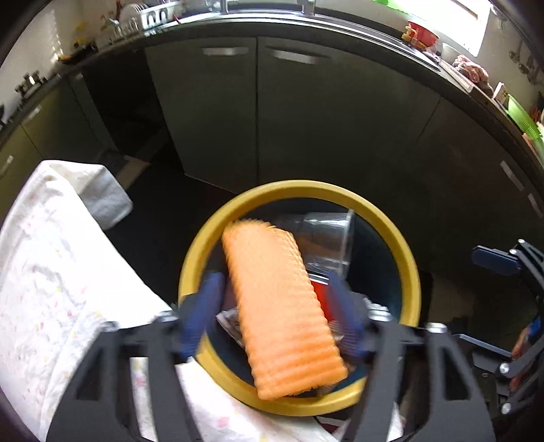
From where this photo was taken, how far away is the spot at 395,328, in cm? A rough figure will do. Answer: approximately 6 centimetres
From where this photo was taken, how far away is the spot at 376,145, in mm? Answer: approximately 437 millimetres
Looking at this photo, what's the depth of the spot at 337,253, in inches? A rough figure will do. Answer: approximately 7 inches
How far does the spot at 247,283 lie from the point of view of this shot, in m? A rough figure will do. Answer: approximately 0.13 metres
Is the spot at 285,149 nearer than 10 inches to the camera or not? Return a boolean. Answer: false
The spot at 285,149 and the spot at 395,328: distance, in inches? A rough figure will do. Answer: approximately 23 inches
